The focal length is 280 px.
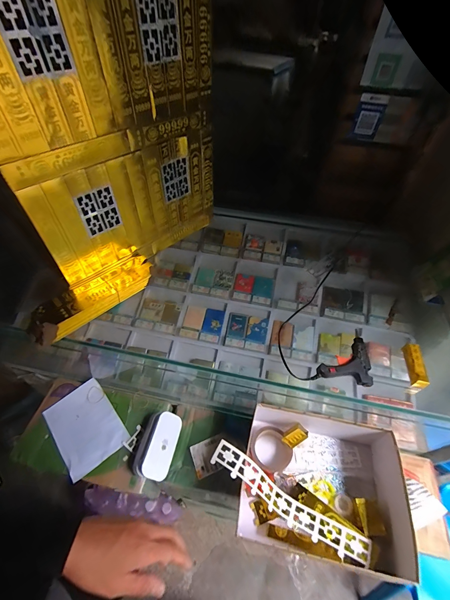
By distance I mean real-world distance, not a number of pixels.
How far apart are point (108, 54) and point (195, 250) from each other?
524mm

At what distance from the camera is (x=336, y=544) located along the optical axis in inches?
20.31

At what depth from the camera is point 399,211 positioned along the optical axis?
96.3 centimetres

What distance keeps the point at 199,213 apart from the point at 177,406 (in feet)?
1.841

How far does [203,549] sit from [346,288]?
1064 mm

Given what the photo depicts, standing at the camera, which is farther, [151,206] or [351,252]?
[351,252]

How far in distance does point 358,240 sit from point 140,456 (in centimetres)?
85.8

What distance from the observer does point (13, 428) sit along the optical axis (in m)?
1.118

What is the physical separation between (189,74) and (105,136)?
21.7 cm

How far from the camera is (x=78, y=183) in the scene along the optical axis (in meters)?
0.539

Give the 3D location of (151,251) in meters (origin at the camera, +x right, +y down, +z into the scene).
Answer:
(-0.209, -0.139, 0.784)

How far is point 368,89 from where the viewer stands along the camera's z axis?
0.782 m

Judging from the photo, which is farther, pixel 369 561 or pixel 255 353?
pixel 255 353

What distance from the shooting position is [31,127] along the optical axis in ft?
1.374

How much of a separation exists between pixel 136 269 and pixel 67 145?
0.977 feet

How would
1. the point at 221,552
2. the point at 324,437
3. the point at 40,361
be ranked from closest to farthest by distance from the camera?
the point at 324,437 → the point at 40,361 → the point at 221,552

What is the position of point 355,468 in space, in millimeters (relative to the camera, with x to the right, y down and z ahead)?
(299, 387, 631)

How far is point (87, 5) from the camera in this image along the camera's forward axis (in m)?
0.389

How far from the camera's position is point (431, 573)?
0.805m

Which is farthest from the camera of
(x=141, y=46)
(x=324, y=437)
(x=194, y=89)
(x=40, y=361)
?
(x=40, y=361)

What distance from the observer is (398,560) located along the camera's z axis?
1.550ft

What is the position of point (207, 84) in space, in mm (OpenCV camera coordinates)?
(-37, -471, 602)

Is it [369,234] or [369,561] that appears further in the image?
[369,234]
